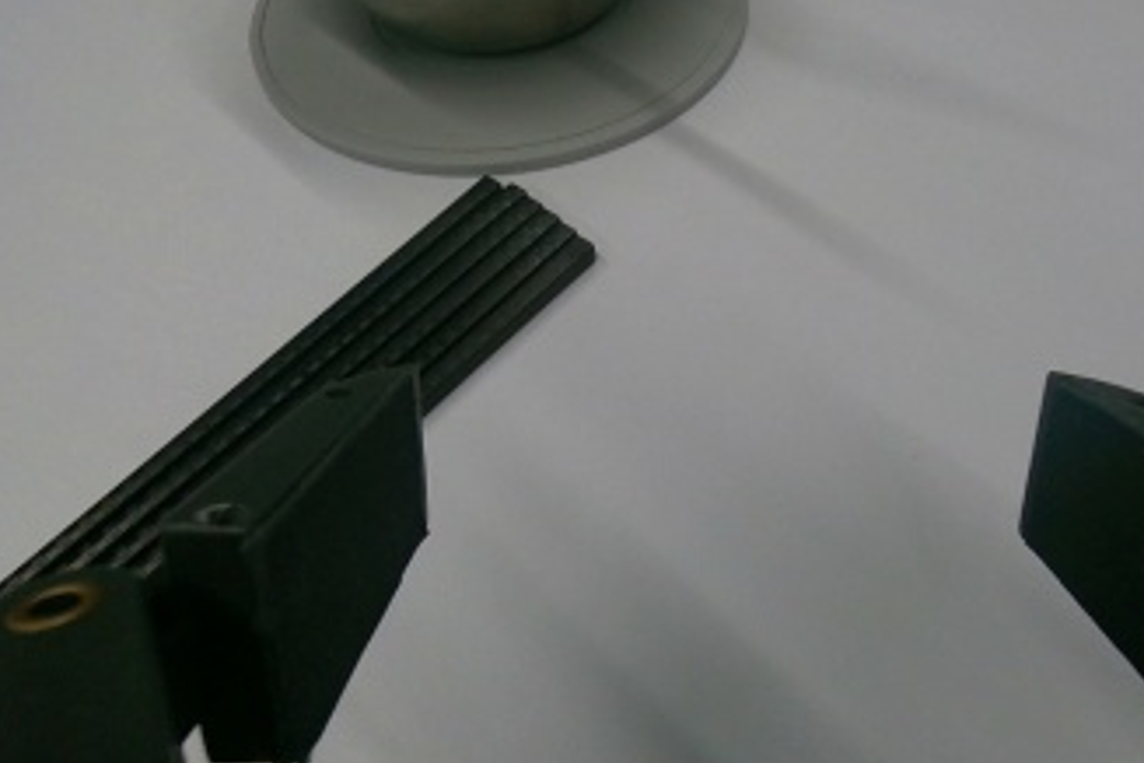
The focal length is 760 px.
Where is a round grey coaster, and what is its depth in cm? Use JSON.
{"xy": [421, 110], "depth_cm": 21.8}
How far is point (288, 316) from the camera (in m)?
0.184
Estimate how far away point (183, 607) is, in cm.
6.0
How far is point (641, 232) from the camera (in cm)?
19.7
